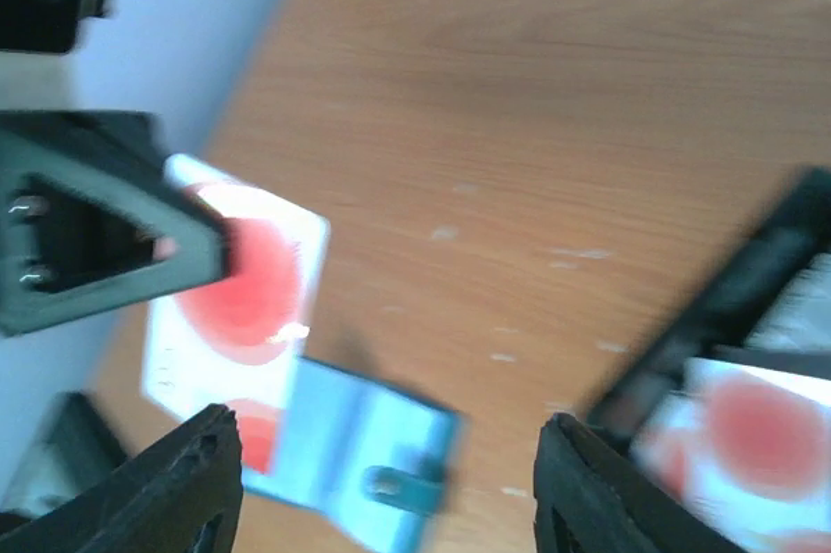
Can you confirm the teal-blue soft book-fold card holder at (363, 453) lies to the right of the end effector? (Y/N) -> N
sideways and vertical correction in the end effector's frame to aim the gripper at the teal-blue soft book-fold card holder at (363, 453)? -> left by 2.0 cm, then down by 22.9 cm
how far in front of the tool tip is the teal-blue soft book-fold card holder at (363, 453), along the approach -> 19.7 cm
